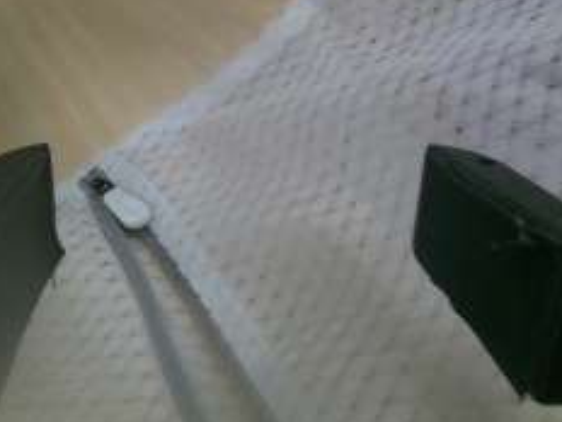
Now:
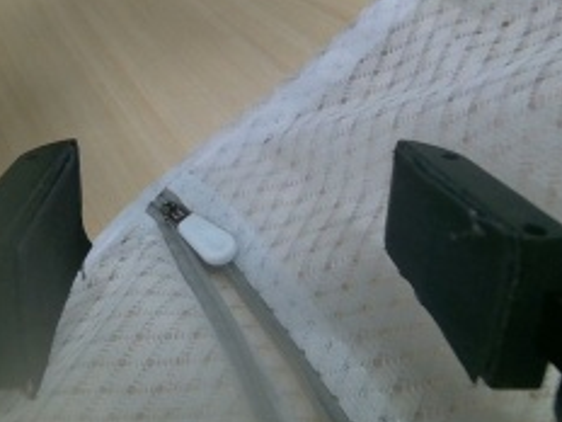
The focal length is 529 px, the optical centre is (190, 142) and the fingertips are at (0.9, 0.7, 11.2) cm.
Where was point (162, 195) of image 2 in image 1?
[92, 172]
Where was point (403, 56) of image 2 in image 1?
[296, 63]
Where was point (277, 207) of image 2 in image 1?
[186, 182]
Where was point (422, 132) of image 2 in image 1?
[299, 123]
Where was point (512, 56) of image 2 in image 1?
[374, 66]
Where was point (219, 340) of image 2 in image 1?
[138, 306]
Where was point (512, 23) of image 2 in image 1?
[377, 40]
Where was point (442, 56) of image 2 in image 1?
[324, 64]
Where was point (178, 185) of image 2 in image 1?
[106, 164]
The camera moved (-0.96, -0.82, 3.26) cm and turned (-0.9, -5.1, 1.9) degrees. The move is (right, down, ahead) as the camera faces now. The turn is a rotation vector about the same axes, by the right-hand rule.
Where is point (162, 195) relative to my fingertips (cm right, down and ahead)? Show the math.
Same point in image 1: (92, 172)
Lens distortion: small
Without the rotation = (92, 172) rotated by (0.9, 5.1, -1.9) degrees = (141, 166)
Parallax in y = 166 - 195 = -29 px
Pixels from centre = 166 - 142 = 24 px
Depth = (focal length * move down - pixels from centre * move ahead) / parallax = (529 * (-0.82) - 24 * 3.26) / (-29) = (-433.78 - 78.24) / (-29) = -512.02 / (-29) = 17.7 cm
Right of the camera = (x - centre x) * depth / focal length = (162 - 190) * 17.7 / 529 = -0.9 cm
Down from the camera = (y - centre y) * depth / focal length = (195 - 142) * 17.7 / 529 = 1.8 cm
Offset = (right, down, depth) - fingertips = (-0.9, 1.8, 17.7) - (0.9, 0.7, 11.2) = (-1.8, 1.1, 6.5) cm
Between the fingers? no
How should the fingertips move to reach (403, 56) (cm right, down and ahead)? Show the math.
Same point in image 1: (296, 63)
Lens distortion: small
Without the rotation = (296, 63) rotated by (0.9, 5.1, -1.9) degrees = (343, 48)
Parallax in x = 343 - 403 = -60 px
Pixels from centre = 343 - 190 = 153 px
Depth = (focal length * move right - pixels from centre * move ahead) / parallax = (529 * (-0.96) - 153 * 3.26) / (-60) = (-507.84 - 498.78) / (-60) = -1006.62 / (-60) = 16.8 cm
Right of the camera = (x - centre x) * depth / focal length = (403 - 190) * 16.8 / 529 = 6.8 cm
Down from the camera = (y - centre y) * depth / focal length = (56 - 142) * 16.8 / 529 = -2.7 cm
Offset = (right, down, depth) - fingertips = (6.8, -2.7, 16.8) - (0.9, 0.7, 11.2) = (5.9, -3.4, 5.6) cm
Between the fingers? no
